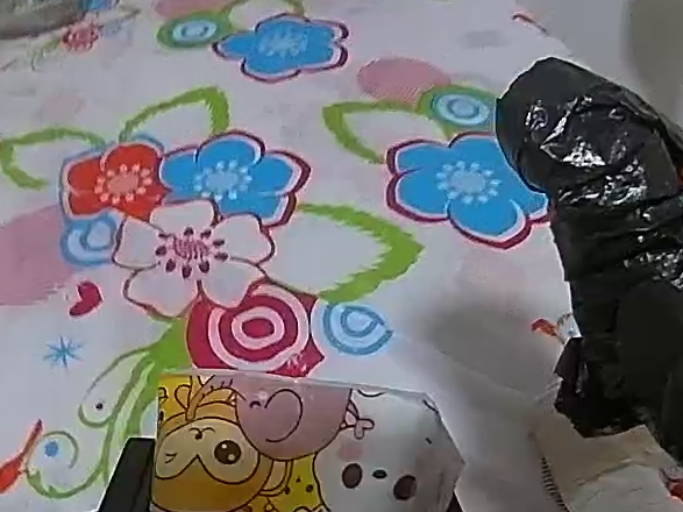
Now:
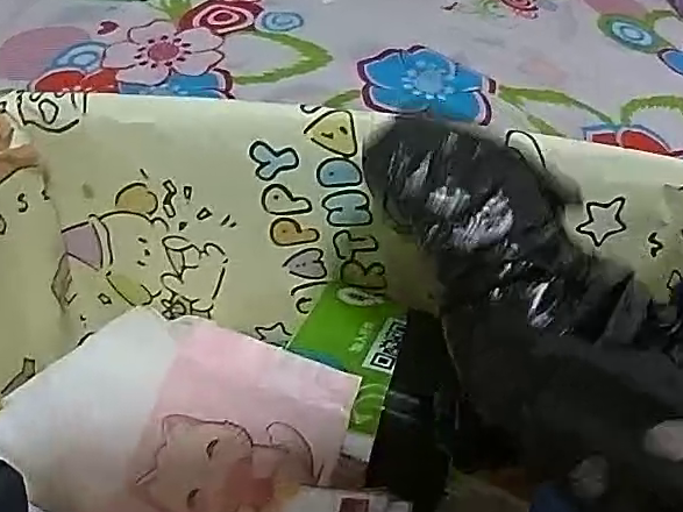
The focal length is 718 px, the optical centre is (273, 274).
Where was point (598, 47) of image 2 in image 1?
[143, 59]
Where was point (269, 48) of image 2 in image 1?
out of view
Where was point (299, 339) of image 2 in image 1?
out of view
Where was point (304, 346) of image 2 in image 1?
out of view
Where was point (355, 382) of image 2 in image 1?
out of view
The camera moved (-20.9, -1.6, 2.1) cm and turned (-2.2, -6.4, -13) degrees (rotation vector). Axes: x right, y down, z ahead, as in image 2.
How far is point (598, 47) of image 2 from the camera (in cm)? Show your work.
Match in image 1: (143, 59)
Lens distortion: too large to triangulate
Estimated depth ≈ 40.9 cm
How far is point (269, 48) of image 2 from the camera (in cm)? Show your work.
Match in image 1: out of view, so can't triangulate
Estimated depth ≈ 39.0 cm
